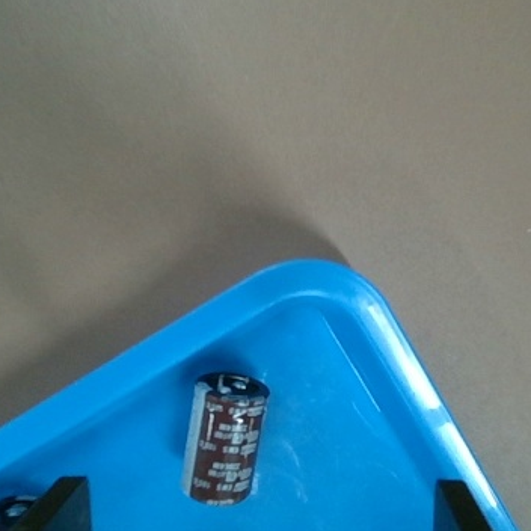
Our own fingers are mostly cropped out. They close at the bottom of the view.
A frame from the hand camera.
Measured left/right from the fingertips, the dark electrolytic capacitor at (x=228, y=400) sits 1.6 centimetres to the left.
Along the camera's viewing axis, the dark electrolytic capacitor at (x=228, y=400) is 22.2 centimetres out.
